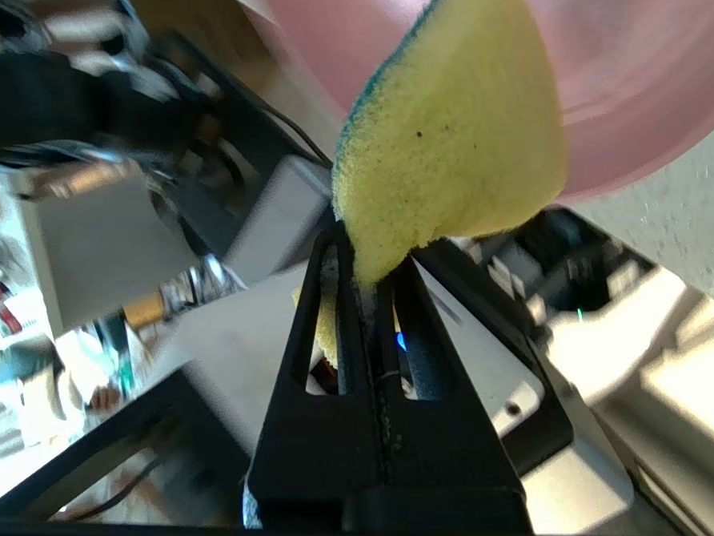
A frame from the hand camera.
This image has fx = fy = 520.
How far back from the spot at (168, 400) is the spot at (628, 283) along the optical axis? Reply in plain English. Taking the spot at (168, 400) as the reference, the spot at (628, 283) is farther away by 797mm.
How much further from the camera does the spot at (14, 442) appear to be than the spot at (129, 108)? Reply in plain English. In this image, the spot at (14, 442) is behind the spot at (129, 108) by roughly 3140mm.
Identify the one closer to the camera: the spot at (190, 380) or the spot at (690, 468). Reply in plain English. Looking at the spot at (190, 380) and the spot at (690, 468), what sits nearer the lens is the spot at (190, 380).
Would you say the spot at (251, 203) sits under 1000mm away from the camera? Yes
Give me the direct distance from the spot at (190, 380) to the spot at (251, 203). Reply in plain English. Between the spot at (190, 380) and the spot at (251, 203), the distance is 295mm.
